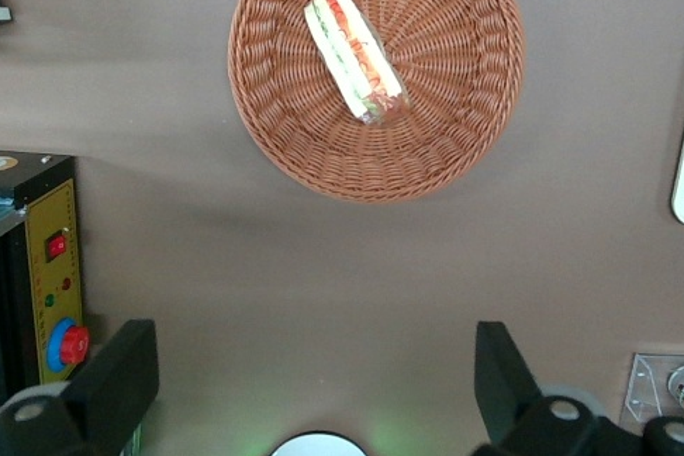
The gripper should point straight at the sandwich at [355, 54]. How far must it move in each in-plane direction? A rough figure will do. Spell it out.

one centimetre right and nine centimetres up

How far in front of the tool tip does the sandwich at [355, 54] sit along the approach axis, ignoring sideways offset? A rough figure will do. Spell it out.

thirty-five centimetres

